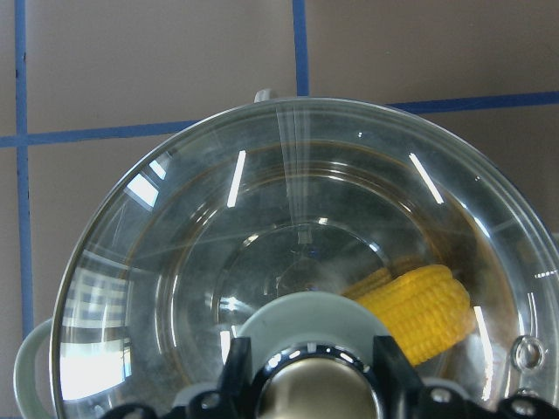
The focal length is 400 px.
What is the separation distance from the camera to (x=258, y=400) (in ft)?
0.43

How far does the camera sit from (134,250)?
22.5 cm

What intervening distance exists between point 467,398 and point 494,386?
13.0cm

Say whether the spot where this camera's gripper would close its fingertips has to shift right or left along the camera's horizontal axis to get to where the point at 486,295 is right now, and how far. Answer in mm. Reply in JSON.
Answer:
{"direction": "right", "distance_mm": 99}

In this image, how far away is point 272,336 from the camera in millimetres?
155

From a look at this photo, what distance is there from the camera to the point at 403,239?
0.893 ft

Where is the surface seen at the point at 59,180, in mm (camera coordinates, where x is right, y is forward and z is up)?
(-189, 338, 22)

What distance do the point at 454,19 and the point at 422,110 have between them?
0.255ft

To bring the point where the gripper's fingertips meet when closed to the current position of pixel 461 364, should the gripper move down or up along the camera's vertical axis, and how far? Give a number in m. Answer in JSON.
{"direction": "down", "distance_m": 0.031}

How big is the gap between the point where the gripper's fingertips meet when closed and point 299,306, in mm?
21

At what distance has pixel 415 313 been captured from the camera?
22.6 cm

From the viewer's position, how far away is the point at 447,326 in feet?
0.72

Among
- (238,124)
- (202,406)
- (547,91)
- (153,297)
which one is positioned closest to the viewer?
(202,406)

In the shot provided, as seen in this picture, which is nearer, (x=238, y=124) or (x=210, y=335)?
(x=238, y=124)

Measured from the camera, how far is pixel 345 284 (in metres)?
0.29

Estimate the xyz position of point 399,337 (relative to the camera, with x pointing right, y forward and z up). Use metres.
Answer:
(0.063, 0.223, -0.072)

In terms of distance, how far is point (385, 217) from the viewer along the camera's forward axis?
10.67 inches

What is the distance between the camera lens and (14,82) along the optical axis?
0.35 meters

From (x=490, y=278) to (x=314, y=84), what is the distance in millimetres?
197

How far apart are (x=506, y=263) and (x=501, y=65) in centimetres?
18.8

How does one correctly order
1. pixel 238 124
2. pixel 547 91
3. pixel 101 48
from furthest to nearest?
1. pixel 101 48
2. pixel 547 91
3. pixel 238 124

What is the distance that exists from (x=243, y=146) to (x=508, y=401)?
0.17 metres

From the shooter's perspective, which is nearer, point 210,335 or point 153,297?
point 153,297

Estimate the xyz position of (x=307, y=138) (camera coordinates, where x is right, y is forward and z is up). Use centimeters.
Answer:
(1.2, 22.3, 3.8)

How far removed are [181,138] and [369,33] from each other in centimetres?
20.0

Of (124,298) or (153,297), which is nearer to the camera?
(124,298)

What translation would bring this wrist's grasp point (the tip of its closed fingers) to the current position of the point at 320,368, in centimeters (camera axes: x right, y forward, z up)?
(0.1, -2.3, 0.5)
